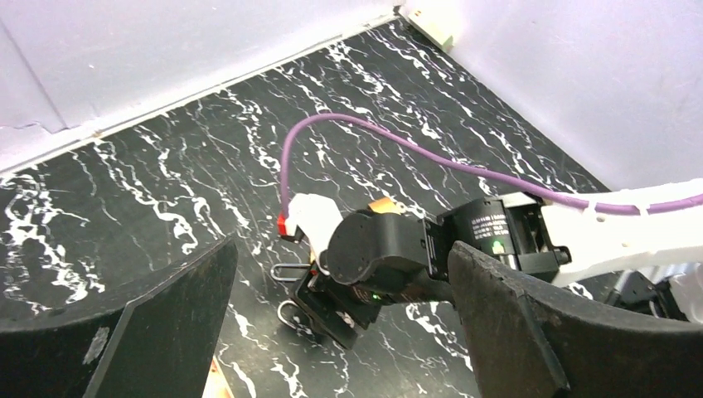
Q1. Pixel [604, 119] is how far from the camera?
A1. About 70.7cm.

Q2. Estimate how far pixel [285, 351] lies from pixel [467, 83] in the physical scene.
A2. About 68.2cm.

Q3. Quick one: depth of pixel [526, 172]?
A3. About 70.7cm.

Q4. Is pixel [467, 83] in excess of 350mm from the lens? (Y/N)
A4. Y.

